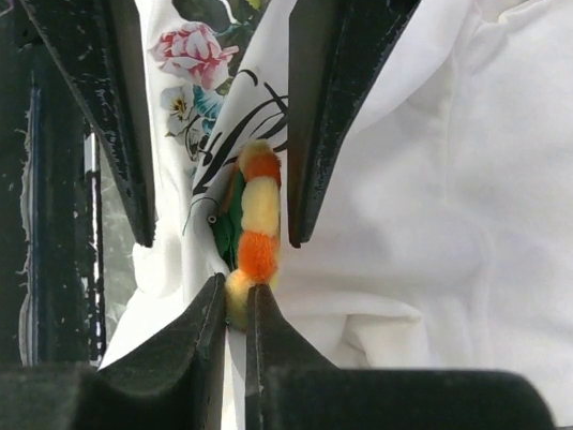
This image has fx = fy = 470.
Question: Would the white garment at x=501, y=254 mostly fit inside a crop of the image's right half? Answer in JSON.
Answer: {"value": "yes"}

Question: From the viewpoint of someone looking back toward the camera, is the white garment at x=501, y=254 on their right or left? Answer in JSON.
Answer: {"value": "left"}

